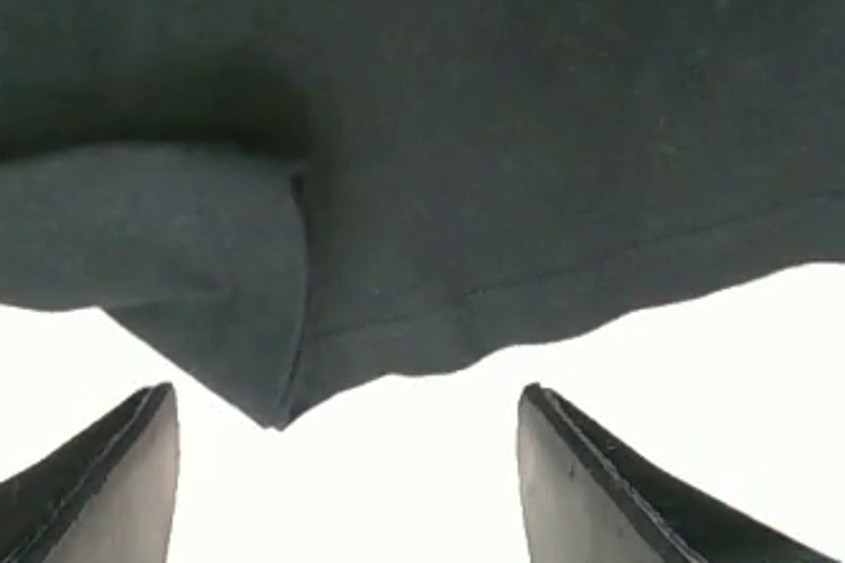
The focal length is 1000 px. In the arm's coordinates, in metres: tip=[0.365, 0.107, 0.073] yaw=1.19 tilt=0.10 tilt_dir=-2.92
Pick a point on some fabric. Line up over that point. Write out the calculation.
Fabric: pixel (343, 21)
Going straight down, the gripper lands at: (367, 152)
Error right in the picture ~ -0.005 m
Error up in the picture ~ 0.028 m
Picture right, in the arm's axes = (cos(yaw), sin(yaw)) = (cos(1.19), sin(1.19)) = (0.372, 0.928)
Picture up, in the arm's axes = (-sin(yaw), cos(yaw)) = (-0.928, 0.372)
Move = error right * picture right + error up * picture up = -0.005 * (0.372, 0.928) + 0.028 * (-0.928, 0.372) = (-0.028, 0.006) m
New position = tip + move = (0.365, 0.107) + (-0.028, 0.006) = (0.337, 0.113) m
Distance to move = sqrt((-0.028)**2 + 0.006**2) = 0.029 m
Already lined up (within 0.02 m)? 0.029 >= 0.02, so no
